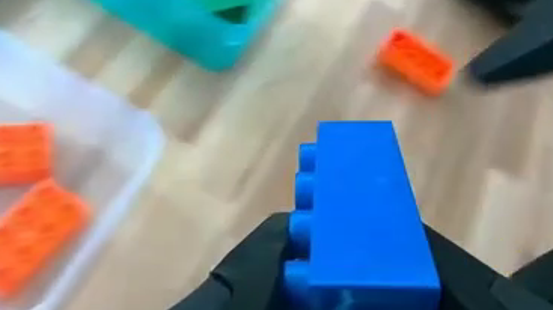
Depth difference? the spot at pixel column 231, row 142 vs. the spot at pixel column 121, row 283.
About 6.3 centimetres further away.
Depth difference? the spot at pixel column 475, row 110 vs. the spot at pixel column 189, row 9.
About 10.5 centimetres further away.
Depth difference? the spot at pixel column 238, row 17 vs. the spot at pixel column 89, row 271.
About 8.6 centimetres further away.
I'd like the distance from the camera to the spot at pixel column 124, row 283.
30.4 centimetres, roughly.
What's the as-the-crow-flies distance from the spot at pixel column 189, row 9 to the spot at pixel column 124, row 283?
They're about 18.7 centimetres apart.
Give an estimate of the distance between the spot at pixel column 89, row 271 and the spot at pixel column 121, row 283.
Close to 2.0 centimetres.
